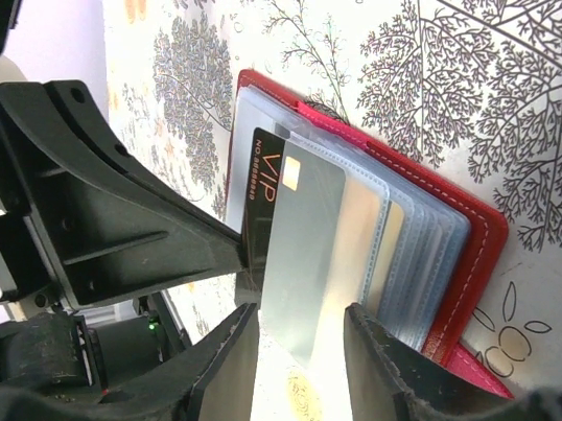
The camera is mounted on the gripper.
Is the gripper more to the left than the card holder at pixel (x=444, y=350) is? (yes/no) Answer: yes
